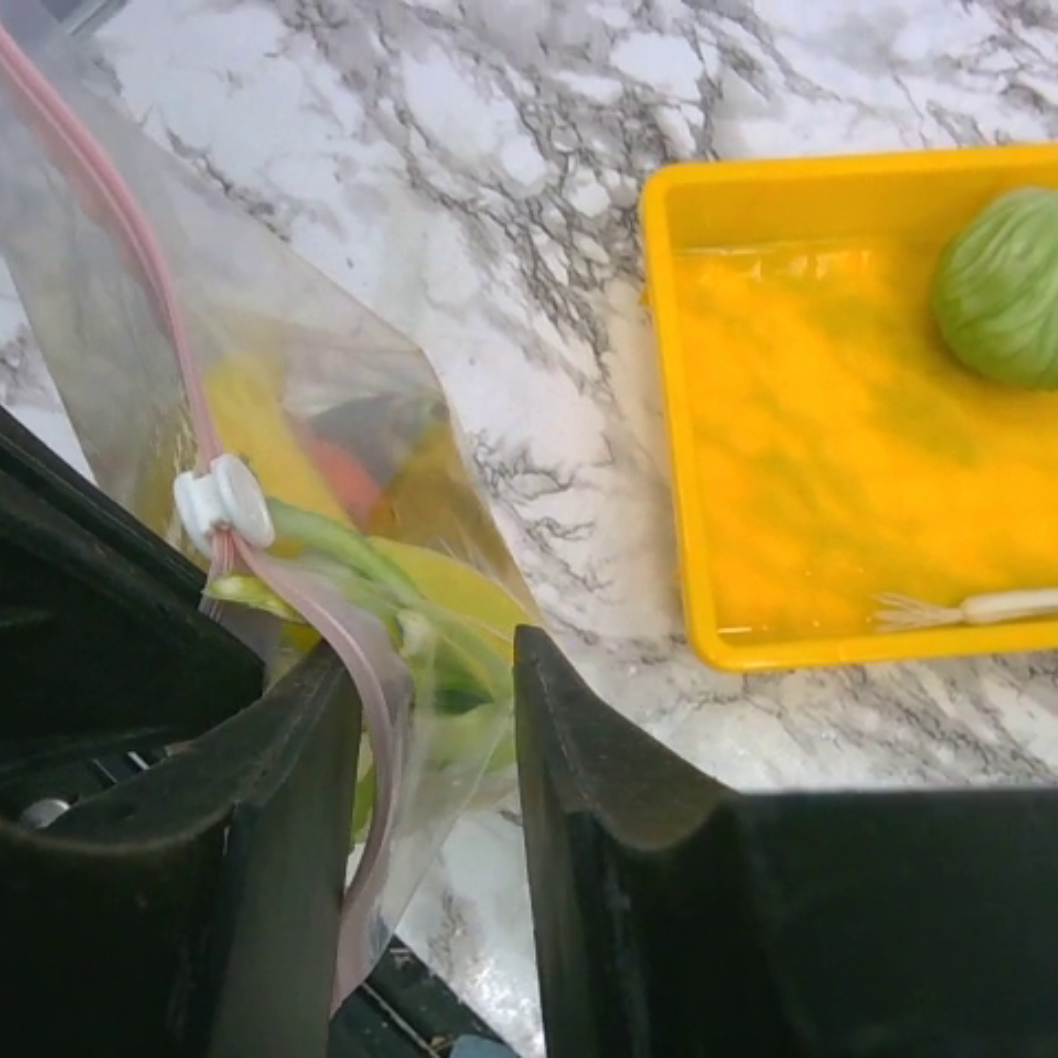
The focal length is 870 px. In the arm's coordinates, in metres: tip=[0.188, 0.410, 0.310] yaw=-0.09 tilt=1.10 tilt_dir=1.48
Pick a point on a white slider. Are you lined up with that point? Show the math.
White slider: at (217, 501)
Going straight down, the gripper lands at: (442, 652)
Gap right in the picture ≈ -0.032 m
Gap up in the picture ≈ 0.020 m
Picture right, in the arm's axes = (cos(yaw), sin(yaw)) = (cos(-0.09), sin(-0.09)) = (0.996, -0.090)
Picture up, in the arm's axes = (-sin(yaw), cos(yaw)) = (0.090, 0.996)
Move = gap right × picture right + gap up × picture up = -0.032 × (0.996, -0.090) + 0.020 × (0.090, 0.996) = (-0.030, 0.023) m
Goal = tip + move = (0.188, 0.410) + (-0.030, 0.023) = (0.158, 0.433) m
Length of the move = √((-0.030)² + 0.023²) = 0.038 m
Lined up (within 0.02 m)? 0.038 ≥ 0.02, so no
